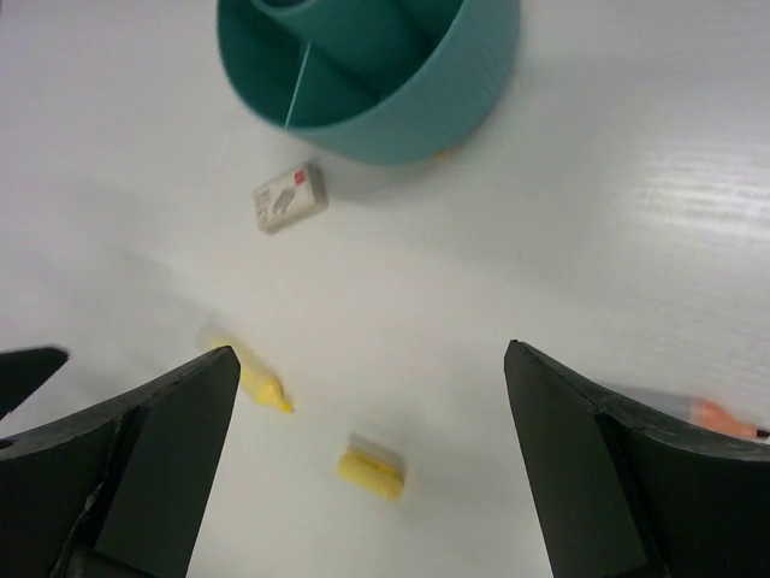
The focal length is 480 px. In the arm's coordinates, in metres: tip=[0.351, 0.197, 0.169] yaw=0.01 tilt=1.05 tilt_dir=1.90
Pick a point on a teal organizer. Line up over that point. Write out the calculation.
Teal organizer: at (404, 105)
Where the gripper would land: (500, 344)
Error right in the image ≈ -0.011 m
Error up in the image ≈ 0.105 m
Image right, in the arm's axes = (cos(yaw), sin(yaw)) = (cos(0.01), sin(0.01)) = (1.000, 0.010)
Image up, in the arm's axes = (-sin(yaw), cos(yaw)) = (-0.010, 1.000)
Move = error right × image right + error up × image up = -0.011 × (1.000, 0.010) + 0.105 × (-0.010, 1.000) = (-0.012, 0.105) m
Goal = tip + move = (0.351, 0.197) + (-0.012, 0.105) = (0.339, 0.302) m
Length of the move = √((-0.012)² + 0.105²) = 0.106 m
Lined up before moving (within 0.02 m)? 0.106 ≥ 0.02, so no
